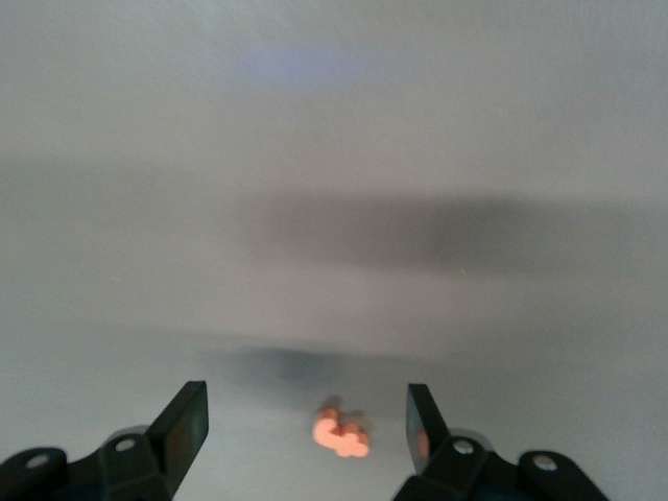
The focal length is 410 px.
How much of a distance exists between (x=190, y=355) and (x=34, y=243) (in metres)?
0.087

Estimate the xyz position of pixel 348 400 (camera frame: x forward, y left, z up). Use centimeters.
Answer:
(20.5, -0.6, -7.5)

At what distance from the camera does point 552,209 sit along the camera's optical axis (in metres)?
0.165

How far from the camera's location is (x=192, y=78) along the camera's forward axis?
0.507 feet

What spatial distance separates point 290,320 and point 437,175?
0.305 ft

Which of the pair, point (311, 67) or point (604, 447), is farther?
point (604, 447)

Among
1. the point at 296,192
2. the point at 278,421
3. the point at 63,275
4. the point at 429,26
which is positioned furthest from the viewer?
the point at 278,421

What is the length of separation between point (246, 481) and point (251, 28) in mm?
229

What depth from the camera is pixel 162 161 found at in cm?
16.6

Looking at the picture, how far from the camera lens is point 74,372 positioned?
208 mm

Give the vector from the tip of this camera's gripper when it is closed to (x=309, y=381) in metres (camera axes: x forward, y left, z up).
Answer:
(0.038, 0.003, -0.005)

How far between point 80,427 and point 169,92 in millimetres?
188

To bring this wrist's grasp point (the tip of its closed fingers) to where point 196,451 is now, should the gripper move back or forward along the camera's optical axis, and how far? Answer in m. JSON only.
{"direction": "back", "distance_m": 0.022}

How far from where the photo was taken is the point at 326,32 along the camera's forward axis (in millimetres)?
146

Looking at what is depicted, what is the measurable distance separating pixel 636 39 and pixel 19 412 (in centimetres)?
33.4

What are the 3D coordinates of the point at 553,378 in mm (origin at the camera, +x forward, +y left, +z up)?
(193, -105, -61)

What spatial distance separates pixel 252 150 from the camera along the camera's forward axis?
0.535 feet

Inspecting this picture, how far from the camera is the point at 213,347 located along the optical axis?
0.198 meters

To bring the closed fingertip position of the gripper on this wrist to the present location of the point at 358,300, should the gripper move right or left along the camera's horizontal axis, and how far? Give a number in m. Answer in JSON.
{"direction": "right", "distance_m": 0.021}

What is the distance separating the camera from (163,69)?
0.154m

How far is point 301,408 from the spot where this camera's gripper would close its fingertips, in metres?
0.050

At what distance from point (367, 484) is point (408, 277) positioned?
129 millimetres

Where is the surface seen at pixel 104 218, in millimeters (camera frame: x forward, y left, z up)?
(177, 102, 15)

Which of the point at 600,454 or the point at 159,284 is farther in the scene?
the point at 600,454

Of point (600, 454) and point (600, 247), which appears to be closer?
point (600, 247)

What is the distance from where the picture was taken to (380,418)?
20.8 cm

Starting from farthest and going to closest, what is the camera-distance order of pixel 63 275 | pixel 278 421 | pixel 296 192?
pixel 278 421 → pixel 63 275 → pixel 296 192
